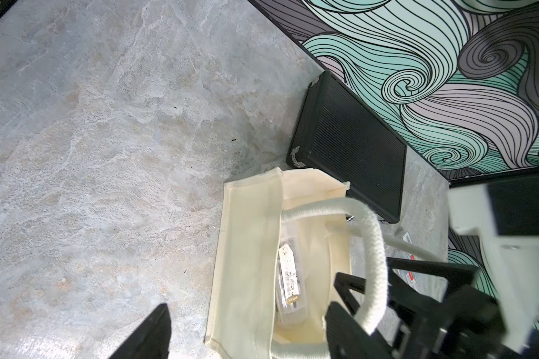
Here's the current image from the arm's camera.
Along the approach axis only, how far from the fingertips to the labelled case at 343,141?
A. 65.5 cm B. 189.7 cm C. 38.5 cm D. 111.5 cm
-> C
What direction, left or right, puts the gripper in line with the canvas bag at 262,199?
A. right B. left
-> A
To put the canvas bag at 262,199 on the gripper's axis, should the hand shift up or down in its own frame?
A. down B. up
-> A
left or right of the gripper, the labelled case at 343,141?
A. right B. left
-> A
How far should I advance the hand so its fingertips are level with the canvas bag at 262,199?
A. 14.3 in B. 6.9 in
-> B
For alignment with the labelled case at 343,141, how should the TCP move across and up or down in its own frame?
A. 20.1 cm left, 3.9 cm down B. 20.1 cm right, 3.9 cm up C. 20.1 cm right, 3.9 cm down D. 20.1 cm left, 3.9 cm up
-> C
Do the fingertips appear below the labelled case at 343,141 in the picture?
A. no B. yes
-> B
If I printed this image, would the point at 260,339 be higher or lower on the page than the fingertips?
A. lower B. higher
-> A
